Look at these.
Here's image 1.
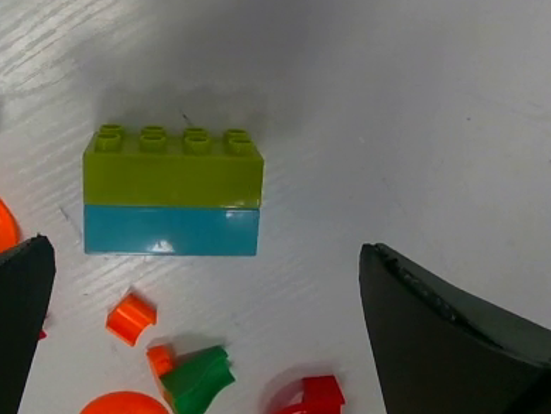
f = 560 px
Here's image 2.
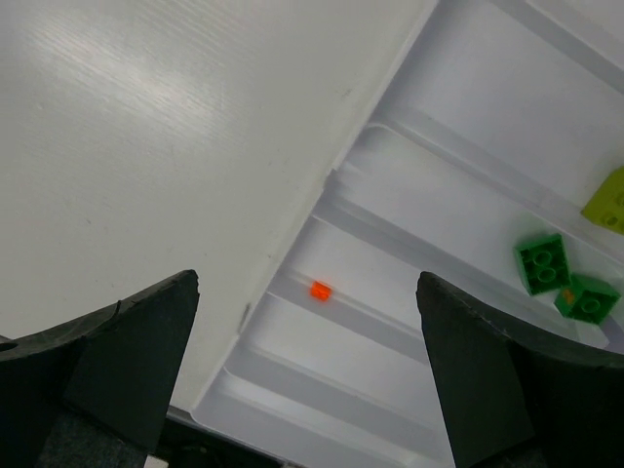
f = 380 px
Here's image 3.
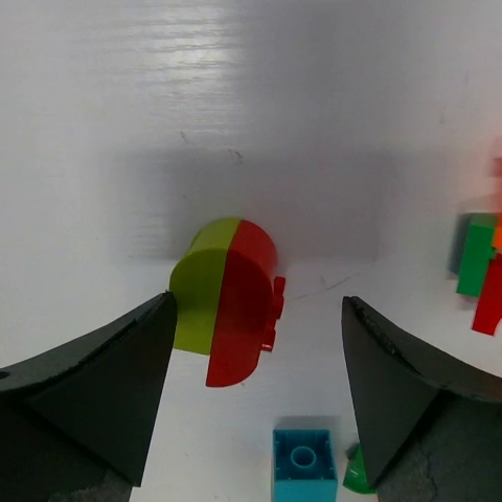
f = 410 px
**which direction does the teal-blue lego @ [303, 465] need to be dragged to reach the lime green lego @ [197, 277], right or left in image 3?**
Left

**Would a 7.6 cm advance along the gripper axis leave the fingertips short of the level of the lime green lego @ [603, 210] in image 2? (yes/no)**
Yes

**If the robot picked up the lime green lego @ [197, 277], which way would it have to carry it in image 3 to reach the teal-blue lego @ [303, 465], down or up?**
Down

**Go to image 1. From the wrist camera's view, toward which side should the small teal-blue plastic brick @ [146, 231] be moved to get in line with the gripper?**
Right

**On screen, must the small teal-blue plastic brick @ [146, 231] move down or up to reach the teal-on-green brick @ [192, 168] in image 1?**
Up

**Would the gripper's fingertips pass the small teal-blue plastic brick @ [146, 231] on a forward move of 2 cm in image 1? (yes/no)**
No

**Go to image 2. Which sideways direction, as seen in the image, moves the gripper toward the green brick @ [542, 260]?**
Right

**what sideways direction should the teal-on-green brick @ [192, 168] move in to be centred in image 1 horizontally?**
Right

